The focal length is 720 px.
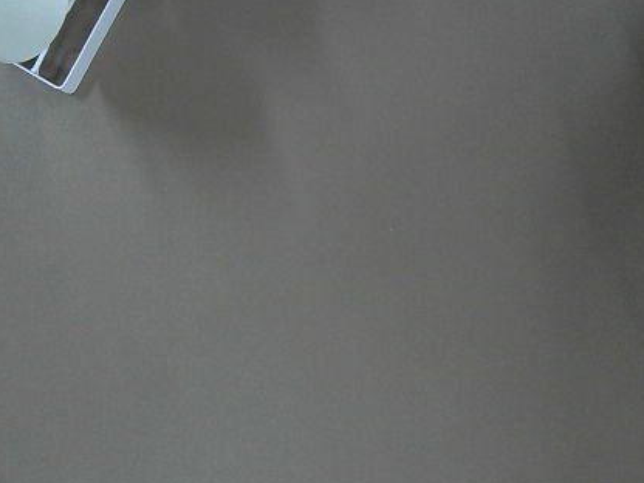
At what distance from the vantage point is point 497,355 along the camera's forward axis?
1.354 feet

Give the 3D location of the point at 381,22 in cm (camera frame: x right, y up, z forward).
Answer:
(3.6, 13.2, 43.3)

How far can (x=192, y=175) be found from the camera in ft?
1.48

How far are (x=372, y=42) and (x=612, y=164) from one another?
0.506 feet

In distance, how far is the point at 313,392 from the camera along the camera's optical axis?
430 mm

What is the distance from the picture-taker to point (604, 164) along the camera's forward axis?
1.335 feet

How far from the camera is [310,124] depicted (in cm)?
43.8

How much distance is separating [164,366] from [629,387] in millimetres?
269

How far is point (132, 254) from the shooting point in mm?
455

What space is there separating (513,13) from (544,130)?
0.07 metres

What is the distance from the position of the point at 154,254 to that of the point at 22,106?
0.14 metres

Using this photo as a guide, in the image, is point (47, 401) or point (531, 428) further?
point (47, 401)

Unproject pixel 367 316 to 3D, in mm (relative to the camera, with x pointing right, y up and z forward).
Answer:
(27, -44, 427)

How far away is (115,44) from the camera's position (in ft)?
1.52

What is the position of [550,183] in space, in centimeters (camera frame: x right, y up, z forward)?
(12.9, 3.3, 41.2)

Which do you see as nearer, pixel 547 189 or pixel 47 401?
pixel 547 189

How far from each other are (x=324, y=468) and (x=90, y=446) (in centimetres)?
15.0

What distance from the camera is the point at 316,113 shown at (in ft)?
1.44

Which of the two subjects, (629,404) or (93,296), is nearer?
(629,404)

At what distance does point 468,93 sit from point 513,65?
0.03m

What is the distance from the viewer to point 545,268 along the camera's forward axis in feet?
1.35
